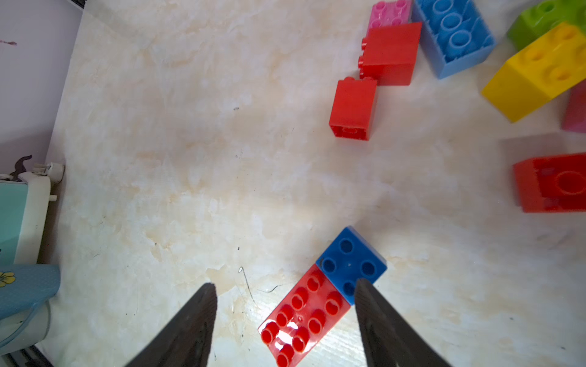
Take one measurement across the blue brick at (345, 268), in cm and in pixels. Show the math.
Real span: about 3.3 cm
Opposite edges: (332, 283), (369, 245)
Span in the image = sqrt((369 - 332)^2 + (283 - 245)^2) = 53 px
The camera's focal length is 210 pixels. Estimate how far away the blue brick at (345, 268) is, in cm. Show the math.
Depth = focal length * real span / span in the image = 210 * 3.3 / 53 = 13.1 cm
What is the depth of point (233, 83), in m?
0.270
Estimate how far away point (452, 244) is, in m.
0.156
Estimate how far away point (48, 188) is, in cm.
40.0
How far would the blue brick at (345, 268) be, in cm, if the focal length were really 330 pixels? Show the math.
Depth = focal length * real span / span in the image = 330 * 3.3 / 53 = 20.5 cm
